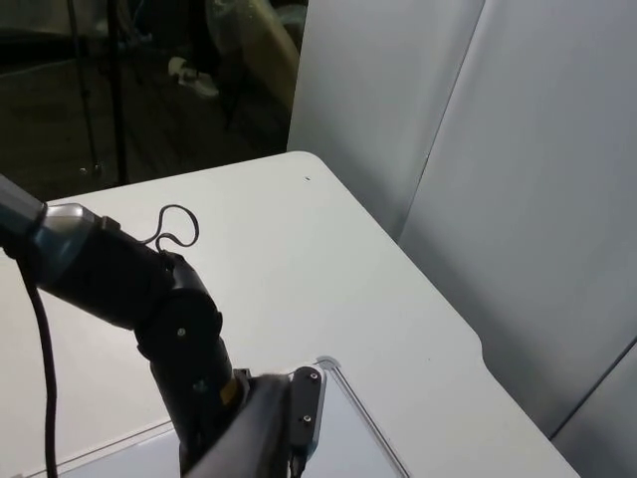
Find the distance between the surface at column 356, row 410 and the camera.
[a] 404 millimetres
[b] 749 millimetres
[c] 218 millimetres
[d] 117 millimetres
b
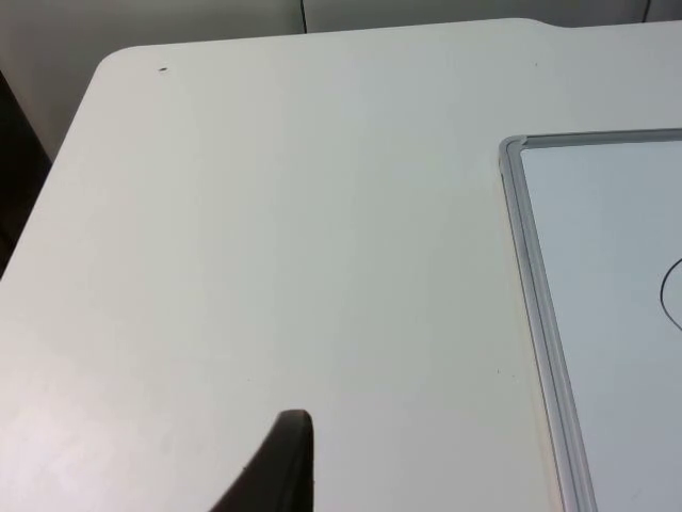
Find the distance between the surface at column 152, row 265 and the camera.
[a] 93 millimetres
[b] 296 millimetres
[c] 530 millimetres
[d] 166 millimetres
c
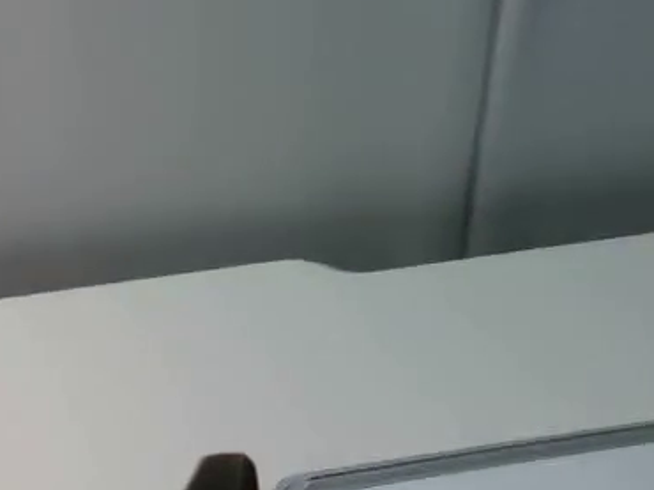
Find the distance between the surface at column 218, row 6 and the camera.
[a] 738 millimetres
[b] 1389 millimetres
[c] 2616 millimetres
a
